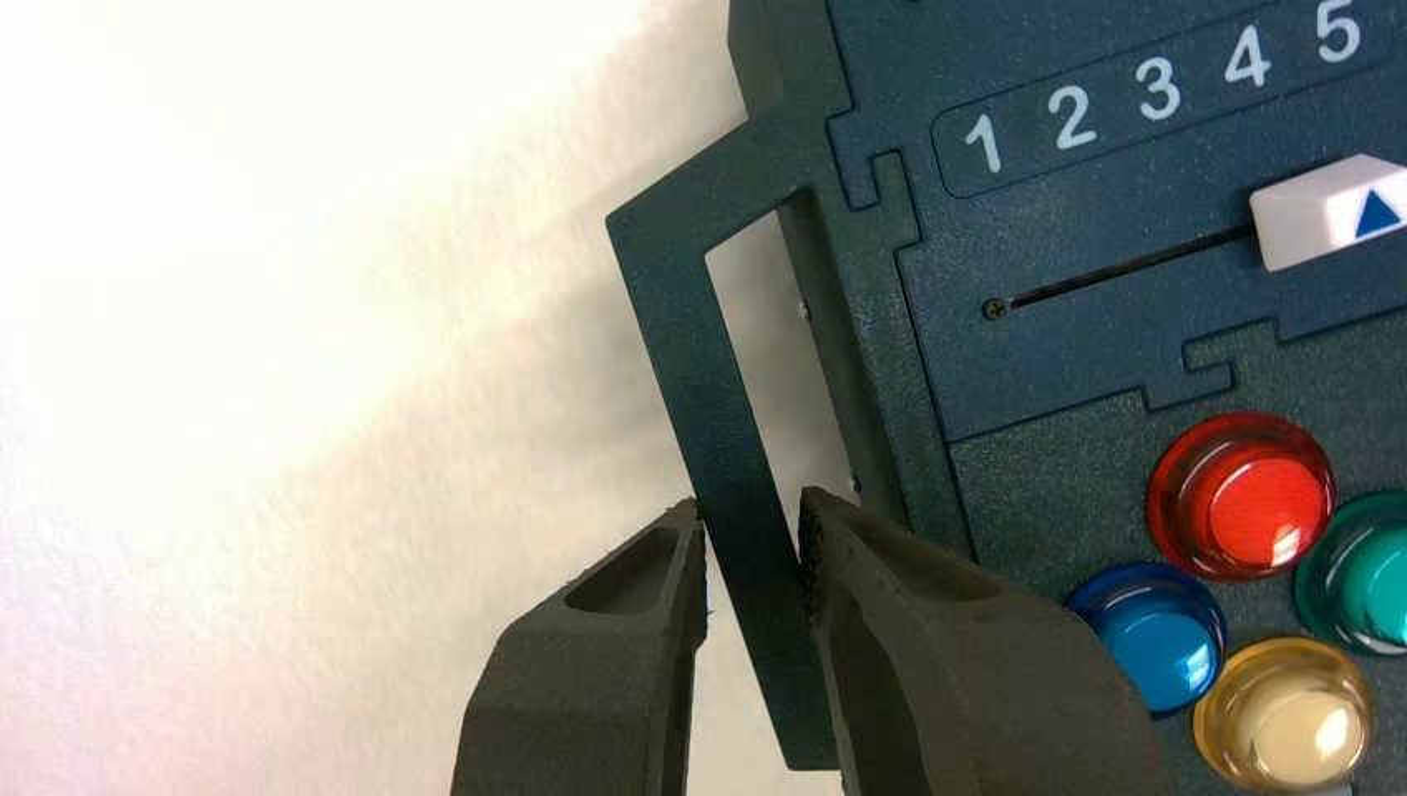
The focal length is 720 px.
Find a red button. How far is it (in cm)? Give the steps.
Location: (1243, 480)
Edge pixels: (1240, 413), (1240, 579)
Apparent size = 579 - 413 = 166 px
Actual size ≈ 3.0 cm
Distance = focal length · actual size / apparent size = 720 · 3.0 / 166 = 13.0 cm
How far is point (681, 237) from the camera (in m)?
0.122
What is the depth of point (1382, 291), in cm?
12.2
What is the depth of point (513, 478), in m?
0.227
